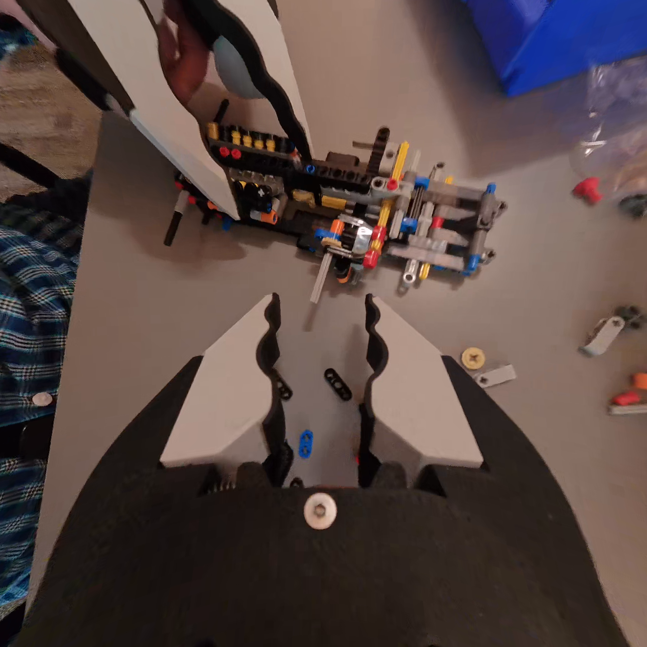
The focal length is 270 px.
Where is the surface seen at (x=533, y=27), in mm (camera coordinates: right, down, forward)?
(103, -145, 133)

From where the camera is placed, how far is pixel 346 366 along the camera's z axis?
175 millimetres

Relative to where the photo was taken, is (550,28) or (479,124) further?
(479,124)

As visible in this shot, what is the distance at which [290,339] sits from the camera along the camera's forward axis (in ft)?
0.595

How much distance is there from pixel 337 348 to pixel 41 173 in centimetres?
65.2

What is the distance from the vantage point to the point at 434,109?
0.190m

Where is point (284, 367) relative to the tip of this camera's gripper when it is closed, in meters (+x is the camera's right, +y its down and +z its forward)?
(-0.026, 0.044, 0.027)

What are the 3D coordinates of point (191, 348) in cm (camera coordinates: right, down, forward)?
(-9.1, 1.8, 18.8)

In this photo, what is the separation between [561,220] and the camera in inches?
6.70

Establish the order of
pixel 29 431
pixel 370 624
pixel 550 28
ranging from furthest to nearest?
pixel 29 431, pixel 550 28, pixel 370 624

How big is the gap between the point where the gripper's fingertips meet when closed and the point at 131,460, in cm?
11.1

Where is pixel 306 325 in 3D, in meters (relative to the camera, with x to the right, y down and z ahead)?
(-0.012, 0.001, 0.181)

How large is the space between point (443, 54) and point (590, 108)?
0.103 metres

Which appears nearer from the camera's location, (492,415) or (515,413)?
(492,415)

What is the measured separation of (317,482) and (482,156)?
237mm

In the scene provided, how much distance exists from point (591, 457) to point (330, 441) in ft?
0.480

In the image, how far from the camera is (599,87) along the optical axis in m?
0.174

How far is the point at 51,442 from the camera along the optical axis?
0.191 meters

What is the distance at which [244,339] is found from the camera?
9.8cm

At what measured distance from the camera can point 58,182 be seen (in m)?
0.351

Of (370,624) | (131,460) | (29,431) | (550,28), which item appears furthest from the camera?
(29,431)

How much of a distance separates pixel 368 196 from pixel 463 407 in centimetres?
13.3

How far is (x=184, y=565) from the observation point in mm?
43

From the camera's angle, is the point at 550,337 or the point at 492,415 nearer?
the point at 492,415

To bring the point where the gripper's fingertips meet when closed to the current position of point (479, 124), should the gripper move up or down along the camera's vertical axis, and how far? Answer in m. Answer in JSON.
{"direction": "up", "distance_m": 0.120}

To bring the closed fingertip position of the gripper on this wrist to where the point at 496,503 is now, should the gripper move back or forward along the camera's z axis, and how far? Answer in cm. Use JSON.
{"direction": "back", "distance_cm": 9.8}

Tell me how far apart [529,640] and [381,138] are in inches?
8.13
